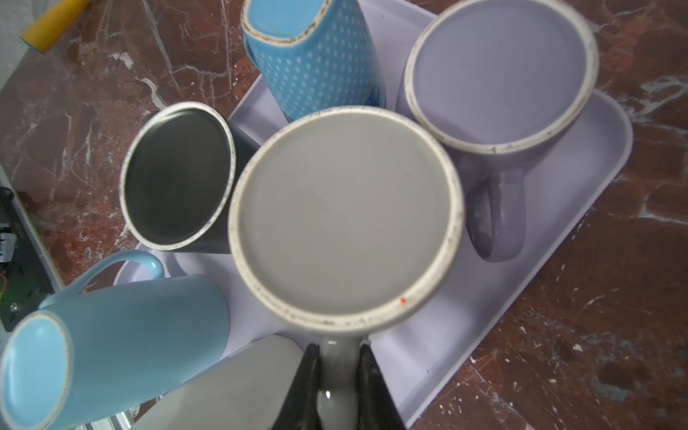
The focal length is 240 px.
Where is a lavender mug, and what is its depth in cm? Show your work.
Pixel: (500, 72)
Endpoints: (403, 77), (554, 144)
Apparent size = √((554 - 403)² + (144 - 77)²) = 165 px
Actual size ≈ 6.9 cm
Depth = focal length × actual size / apparent size = 240 × 6.9 / 165 = 10.0 cm
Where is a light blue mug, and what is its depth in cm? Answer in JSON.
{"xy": [113, 345], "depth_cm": 13.8}
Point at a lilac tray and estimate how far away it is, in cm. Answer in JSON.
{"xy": [424, 348], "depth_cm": 17.2}
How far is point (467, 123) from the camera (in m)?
0.106
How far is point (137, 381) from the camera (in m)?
0.150
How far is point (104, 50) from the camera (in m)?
0.336
